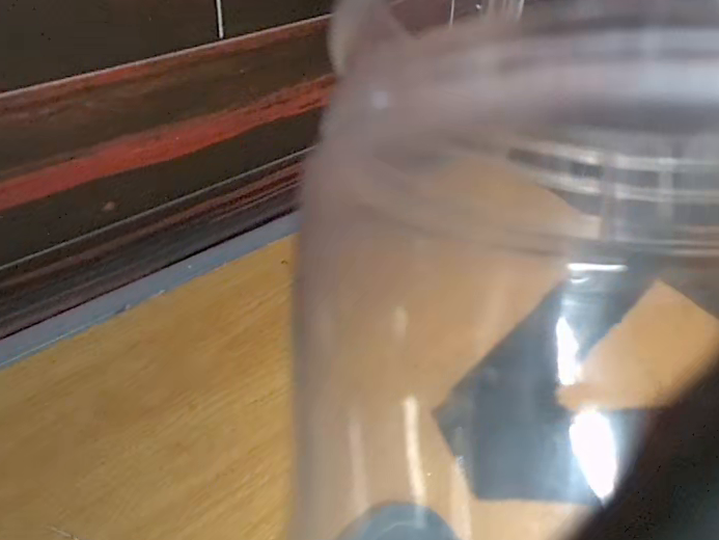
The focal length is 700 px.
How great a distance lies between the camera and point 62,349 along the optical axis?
56.7 cm

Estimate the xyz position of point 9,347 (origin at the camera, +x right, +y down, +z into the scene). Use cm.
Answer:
(-21.1, 5.1, 57.5)

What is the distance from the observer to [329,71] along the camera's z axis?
25.30 inches

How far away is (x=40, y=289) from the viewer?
577mm

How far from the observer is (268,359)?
563 mm

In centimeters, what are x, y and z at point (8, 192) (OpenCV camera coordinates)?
(-19.1, -4.0, 52.7)

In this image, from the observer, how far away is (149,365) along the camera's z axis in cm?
55.7

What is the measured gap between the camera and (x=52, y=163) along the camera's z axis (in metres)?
0.533

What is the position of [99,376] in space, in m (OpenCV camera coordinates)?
(-0.156, 0.068, 0.550)

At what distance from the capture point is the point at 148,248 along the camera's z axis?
0.618 meters

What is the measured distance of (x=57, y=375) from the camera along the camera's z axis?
55.2 cm

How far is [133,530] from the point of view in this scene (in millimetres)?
473
